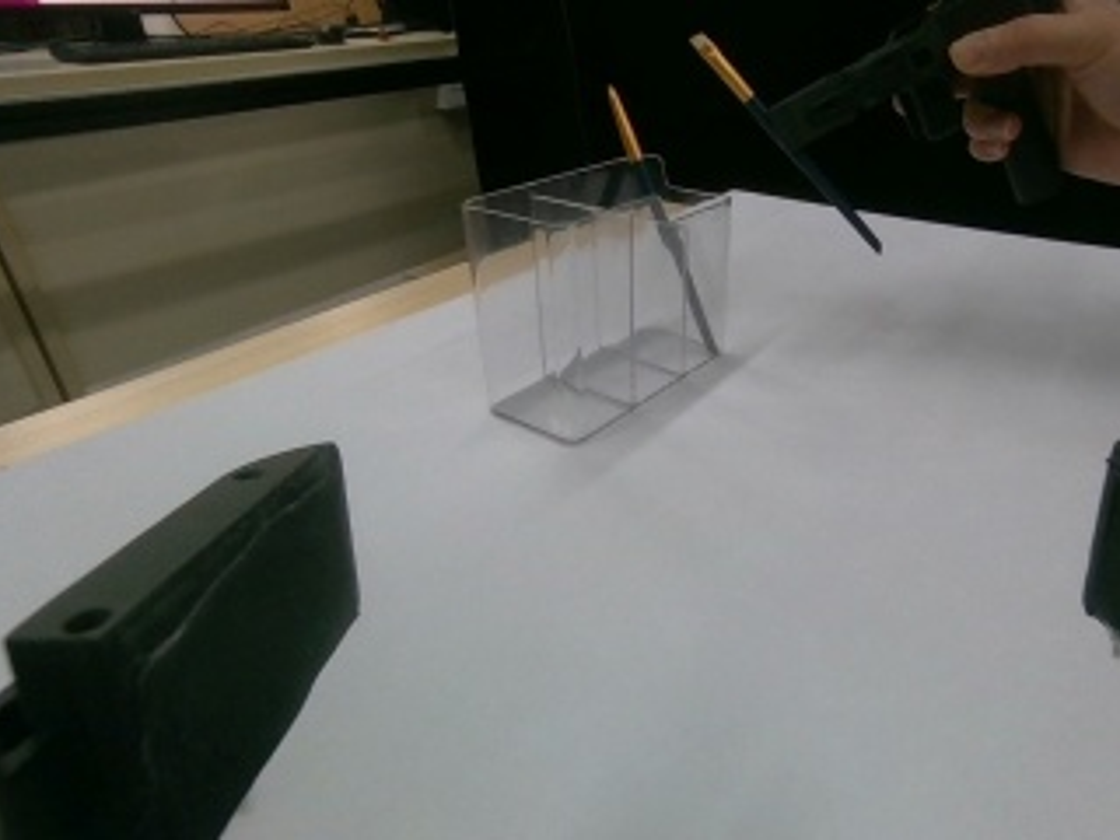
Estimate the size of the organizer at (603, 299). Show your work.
Real size ≈ 12.9 cm
Edges: (591, 165), (622, 419)
Size in the image = √((622 - 591)² + (419 - 165)²) = 256 px
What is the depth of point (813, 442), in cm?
33.9
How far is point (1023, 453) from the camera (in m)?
0.33
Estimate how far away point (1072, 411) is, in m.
0.36
